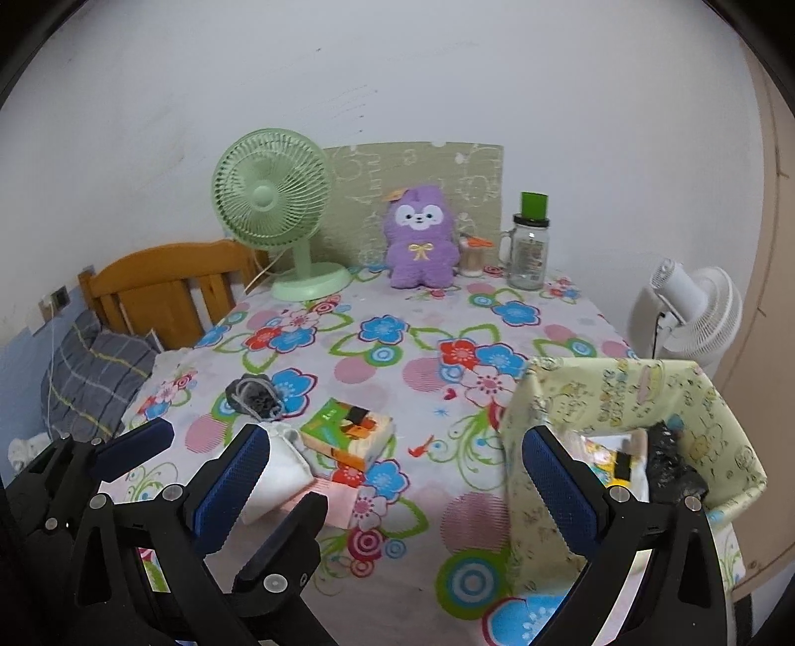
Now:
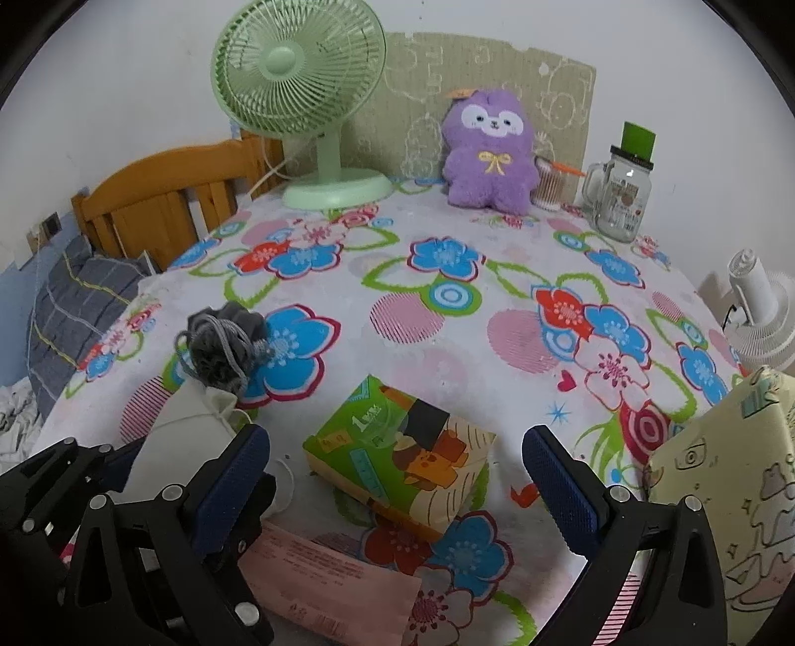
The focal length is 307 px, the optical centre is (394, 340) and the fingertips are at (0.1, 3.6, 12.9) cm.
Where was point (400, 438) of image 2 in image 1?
[345, 421]
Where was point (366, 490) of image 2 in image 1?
[329, 443]
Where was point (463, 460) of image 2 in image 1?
[374, 428]
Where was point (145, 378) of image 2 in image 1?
[198, 416]
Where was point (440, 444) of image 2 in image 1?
[363, 422]
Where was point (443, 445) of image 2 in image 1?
[365, 423]
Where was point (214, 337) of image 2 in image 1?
[260, 388]
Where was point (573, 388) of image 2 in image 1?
[454, 397]
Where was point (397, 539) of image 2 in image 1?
[347, 473]
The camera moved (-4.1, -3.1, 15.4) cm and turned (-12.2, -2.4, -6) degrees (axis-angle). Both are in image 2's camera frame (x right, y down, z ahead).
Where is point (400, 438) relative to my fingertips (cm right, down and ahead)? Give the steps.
Match in image 1: (345, 421)
Lens distortion: small
Corrected for the turn = (345, 421) rotated by (12.2, 2.4, 6) degrees = (355, 349)
Parallax in y = 349 - 438 = -89 px
Pixels from centre = 349 - 340 = 9 px
Depth = (focal length × move down - pixels from centre × move ahead) / parallax = (307 × (-3.1) - 9 × 15.4) / (-89) = (-951.7 - 138.6) / (-89) = -1090.3 / (-89) = 12.3 cm
Right of the camera = (x - centre x) × depth / focal length = (400 - 394) × 12.3 / 307 = 0.2 cm
Down from the camera = (y - centre y) × depth / focal length = (438 - 340) × 12.3 / 307 = 3.9 cm
From the fingertips = (right, down, depth) - fingertips = (0.2, 3.9, 12.3) - (0.1, 3.6, 12.9) = (0.1, 0.3, -0.6) cm
Between the fingers? yes
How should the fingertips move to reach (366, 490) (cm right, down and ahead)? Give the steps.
Match in image 1: (329, 443)
Lens distortion: small
Corrected for the turn = (329, 443) rotated by (12.2, 2.4, 6) degrees = (338, 368)
Parallax in y = 368 - 490 = -122 px
Pixels from centre = 368 - 340 = 28 px
Depth = (focal length × move down - pixels from centre × move ahead) / parallax = (307 × (-3.1) - 28 × 15.4) / (-122) = (-951.7 - 431.2) / (-122) = -1382.9 / (-122) = 11.3 cm
Right of the camera ≈ -1.1 cm
Down from the camera ≈ 6.0 cm
From the fingertips = (right, down, depth) - fingertips = (-1.1, 6.0, 11.3) - (0.1, 3.6, 12.9) = (-1.2, 2.4, -1.6) cm
Between the fingers? no
